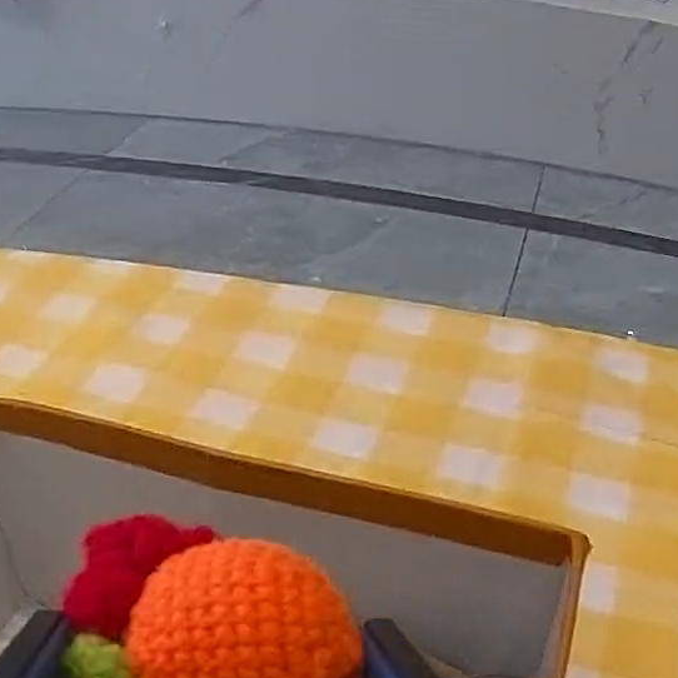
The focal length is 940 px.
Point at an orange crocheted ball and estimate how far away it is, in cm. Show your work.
Position in the image: (242, 637)
Edges: (129, 663), (360, 663)
Apparent size = 360 - 129 = 231 px
Actual size: about 3.0 cm
Depth = focal length * actual size / apparent size = 940 * 3.0 / 231 = 12.2 cm
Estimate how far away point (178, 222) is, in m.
1.503
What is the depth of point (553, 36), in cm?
141.1
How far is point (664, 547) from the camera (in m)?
0.378
